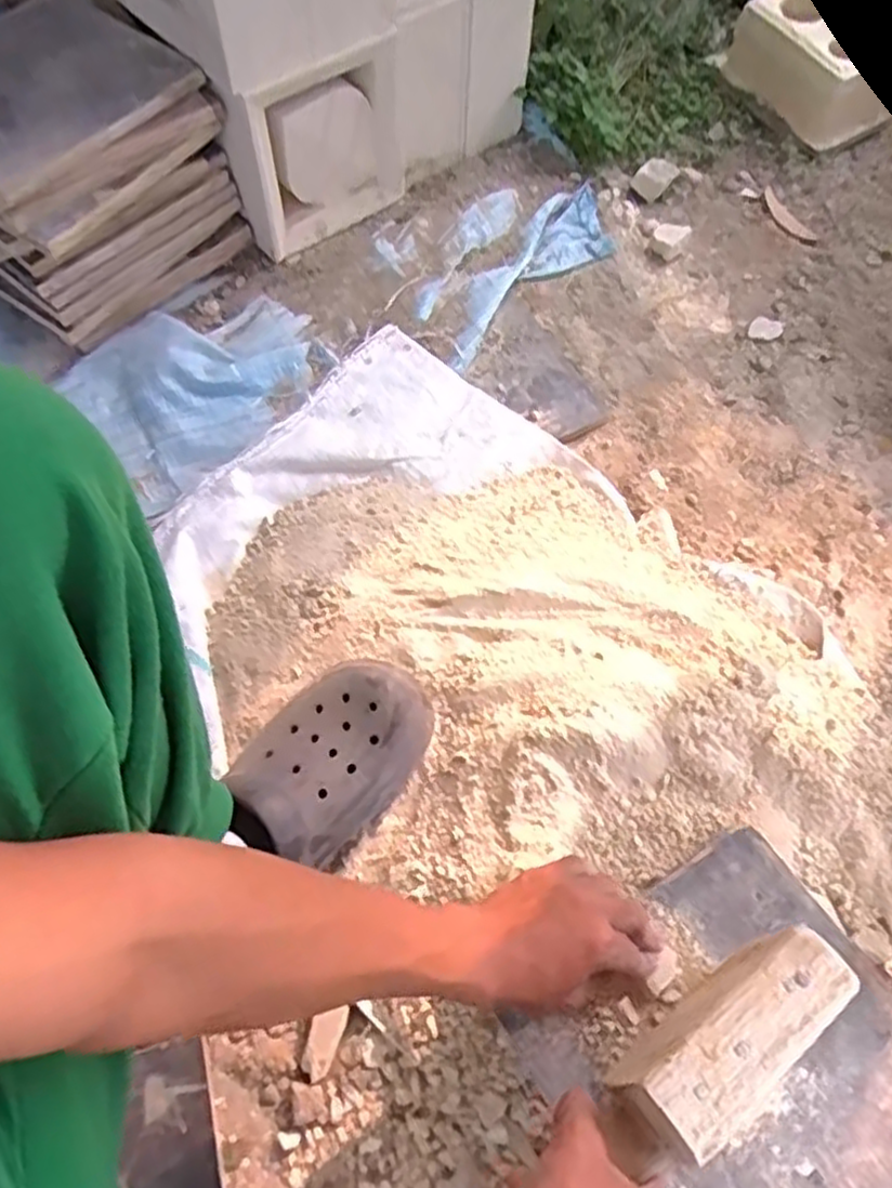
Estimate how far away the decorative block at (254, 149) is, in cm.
90.5
